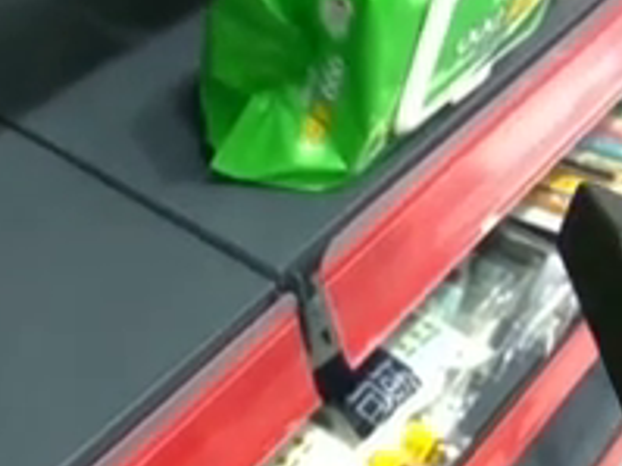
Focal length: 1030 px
* **pixel (x=607, y=461) distance from viewpoint:** 132.4 cm
* **pixel (x=370, y=267) distance from viewpoint:** 39.4 cm
* **pixel (x=570, y=86) distance from viewpoint:** 50.3 cm
* **pixel (x=29, y=236) distance from viewpoint:** 37.2 cm
